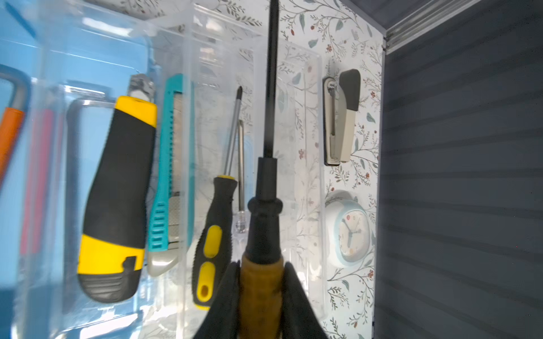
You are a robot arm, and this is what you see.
> Which direction, left or right as seen in the image, should the stapler be nudged to get it closer to the yellow-and-black screwdriver at (212, 235)?
left
> If a function returns true when its first argument is nearer the camera, does `check(the yellow-and-black screwdriver at (212, 235), the stapler)` return true?
yes
> In 'from the camera, the yellow-and-black screwdriver at (212, 235) is on the ___ of the stapler', which option is incorrect, right or left?
right
> Using screen coordinates where y increases downward, is the dy needed to move a cursor from the stapler to the yellow-and-black screwdriver at (212, 235) positive or negative?
positive
